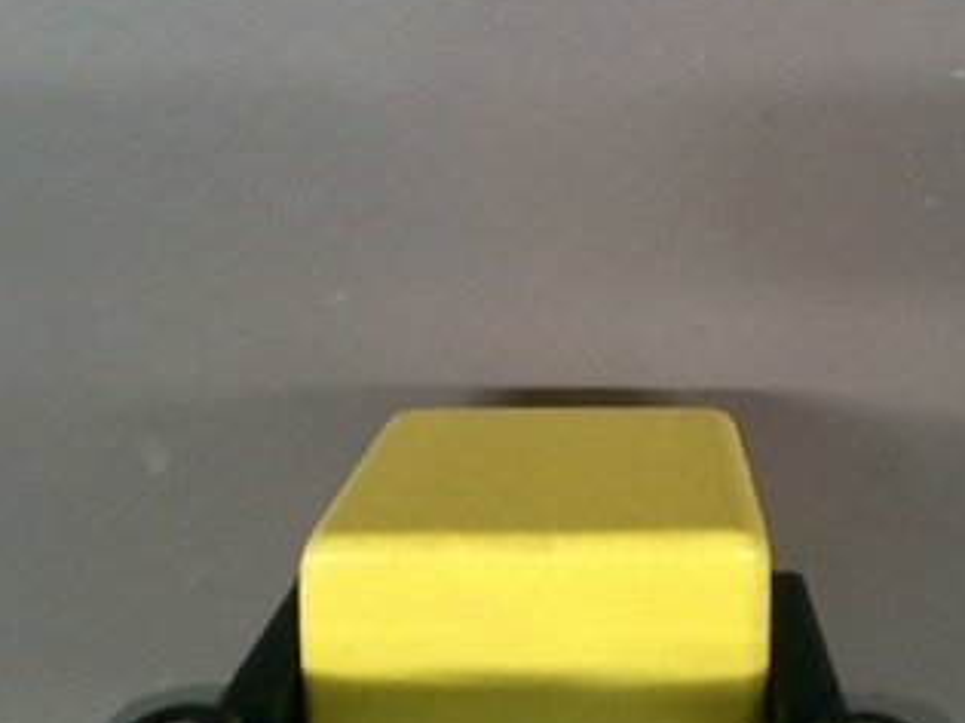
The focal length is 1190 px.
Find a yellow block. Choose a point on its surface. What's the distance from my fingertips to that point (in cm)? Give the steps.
Where the fingertips would meet: at (560, 638), depth ≈ 16.4 cm
Yellow block: at (534, 651), depth ≈ 13.1 cm
Ahead = object depth - fingertip depth = 13.1 - 16.4 = -3.3 cm
Right of the fingertips ≈ -0.1 cm
Down from the fingertips ≈ -1.0 cm
Straight-line distance = √(ahead² + right² + down²) = √((-3.3)² + (-0.1)² + (-1.0)²) = 3.4 cm
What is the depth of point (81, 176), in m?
0.19
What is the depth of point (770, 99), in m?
0.17
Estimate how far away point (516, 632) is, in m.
0.13
